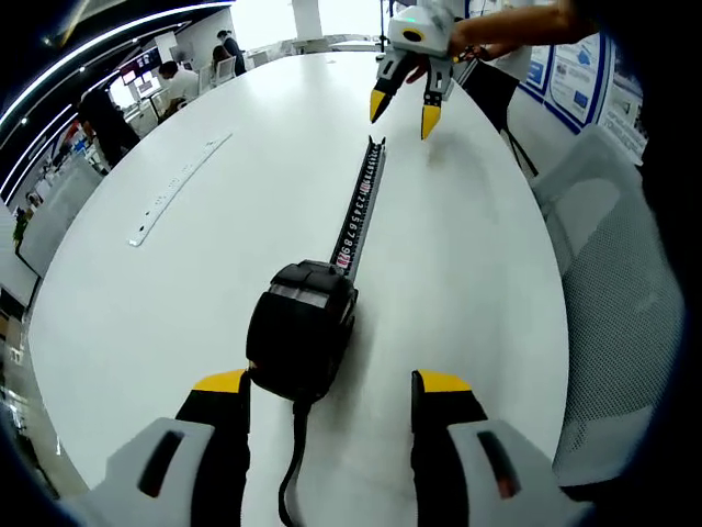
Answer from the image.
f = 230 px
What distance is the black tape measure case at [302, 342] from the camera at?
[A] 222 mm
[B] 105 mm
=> [B]
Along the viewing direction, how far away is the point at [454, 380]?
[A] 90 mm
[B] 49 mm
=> [A]
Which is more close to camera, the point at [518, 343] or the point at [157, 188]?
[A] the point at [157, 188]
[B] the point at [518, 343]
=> [B]
